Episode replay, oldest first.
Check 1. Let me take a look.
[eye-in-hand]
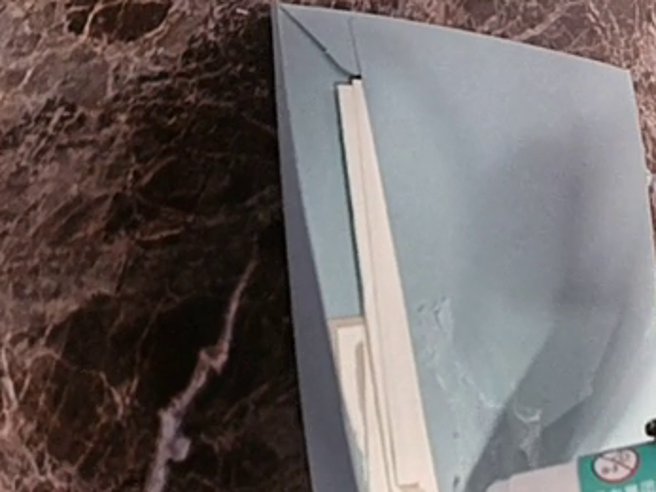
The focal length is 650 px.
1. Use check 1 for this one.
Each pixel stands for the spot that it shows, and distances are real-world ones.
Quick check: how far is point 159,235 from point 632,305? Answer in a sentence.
It comes to 0.126 m.
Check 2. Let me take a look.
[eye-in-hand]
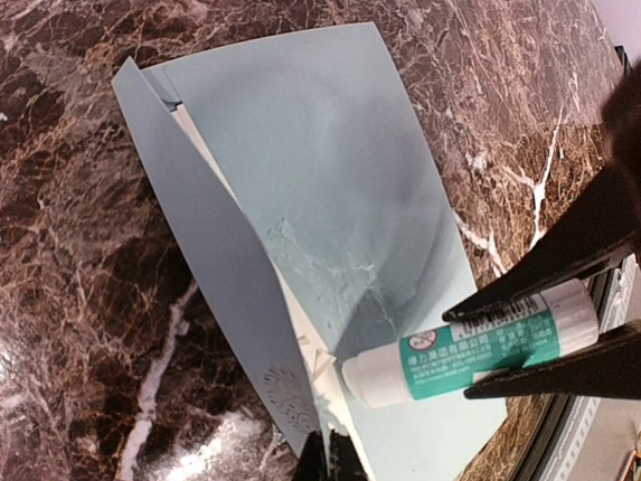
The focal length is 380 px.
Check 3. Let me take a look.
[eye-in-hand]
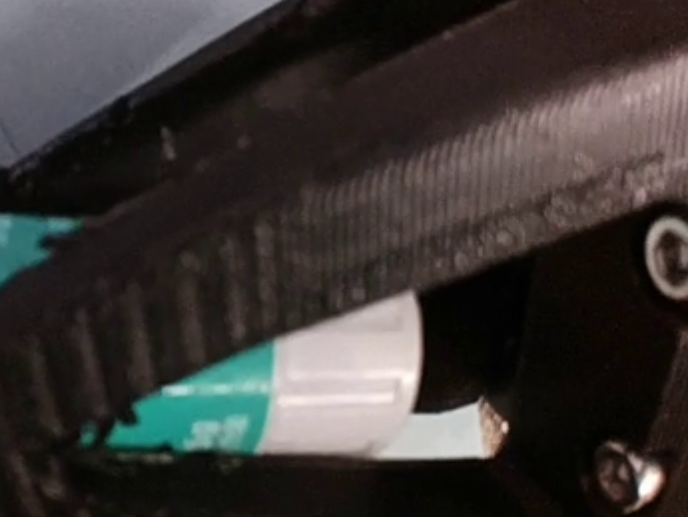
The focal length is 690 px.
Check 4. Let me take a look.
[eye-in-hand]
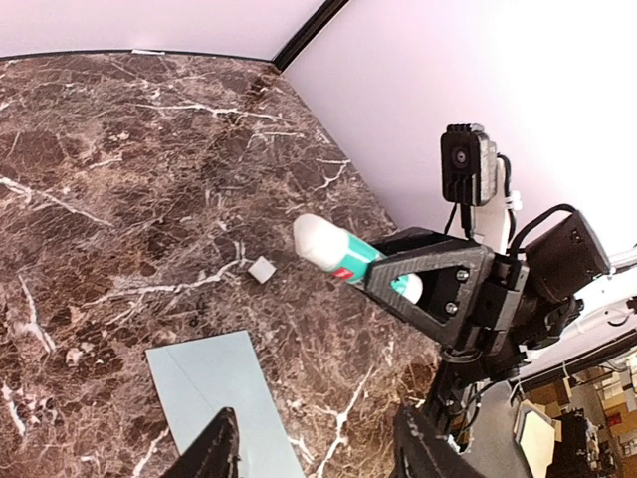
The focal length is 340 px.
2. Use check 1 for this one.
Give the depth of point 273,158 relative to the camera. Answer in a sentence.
It's roughly 0.124 m from the lens.
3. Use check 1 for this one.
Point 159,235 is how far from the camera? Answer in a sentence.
I'd estimate 0.113 m.
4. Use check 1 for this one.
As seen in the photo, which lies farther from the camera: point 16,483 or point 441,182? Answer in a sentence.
That's point 441,182.
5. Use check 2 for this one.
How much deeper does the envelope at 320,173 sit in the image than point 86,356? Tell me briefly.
by 0.040 m
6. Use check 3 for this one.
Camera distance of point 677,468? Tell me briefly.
Depth: 0.053 m.
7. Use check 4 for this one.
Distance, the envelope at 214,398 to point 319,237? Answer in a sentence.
The distance is about 0.210 m.
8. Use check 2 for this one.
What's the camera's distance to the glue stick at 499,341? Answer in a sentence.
The glue stick at 499,341 sits about 0.107 m away.
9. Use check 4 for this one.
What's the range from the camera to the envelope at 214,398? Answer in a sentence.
The envelope at 214,398 sits about 0.280 m away.
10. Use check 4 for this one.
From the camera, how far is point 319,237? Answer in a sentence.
Point 319,237 sits about 0.158 m away.
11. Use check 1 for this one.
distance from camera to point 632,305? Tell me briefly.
Close to 0.165 m.
